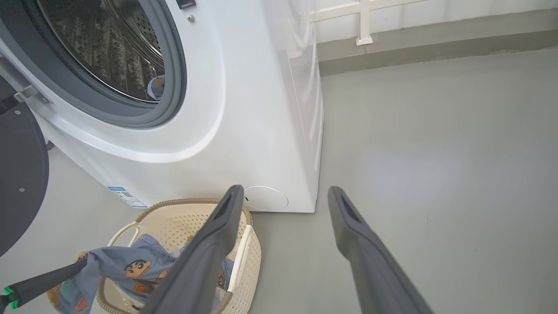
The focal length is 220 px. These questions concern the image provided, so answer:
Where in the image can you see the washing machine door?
[19,182]

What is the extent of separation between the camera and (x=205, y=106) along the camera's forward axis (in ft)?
1.126

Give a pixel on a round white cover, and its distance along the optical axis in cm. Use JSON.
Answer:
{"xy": [266, 198], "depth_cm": 48.2}

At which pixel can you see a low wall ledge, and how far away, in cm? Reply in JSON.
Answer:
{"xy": [413, 48], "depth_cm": 85.5}

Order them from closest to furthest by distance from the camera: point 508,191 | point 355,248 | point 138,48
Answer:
point 355,248 → point 508,191 → point 138,48

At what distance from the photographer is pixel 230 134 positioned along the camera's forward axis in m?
0.354

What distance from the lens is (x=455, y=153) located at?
536mm

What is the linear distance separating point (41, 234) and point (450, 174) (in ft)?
4.284

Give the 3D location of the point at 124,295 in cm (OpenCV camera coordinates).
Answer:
(-29.4, 26.4, 39.2)

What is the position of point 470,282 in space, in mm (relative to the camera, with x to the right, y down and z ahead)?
(323, 214, 349)

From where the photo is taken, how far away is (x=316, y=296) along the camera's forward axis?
39.3cm

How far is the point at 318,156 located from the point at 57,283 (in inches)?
19.80

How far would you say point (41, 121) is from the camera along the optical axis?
16.62 inches

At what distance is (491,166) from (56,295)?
2.647 ft

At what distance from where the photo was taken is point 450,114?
24.93 inches

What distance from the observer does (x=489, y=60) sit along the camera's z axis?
77.2 centimetres

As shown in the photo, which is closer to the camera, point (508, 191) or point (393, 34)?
point (508, 191)

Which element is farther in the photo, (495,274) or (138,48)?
(138,48)

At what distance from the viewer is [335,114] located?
77.1 centimetres

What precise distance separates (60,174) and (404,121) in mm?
1501
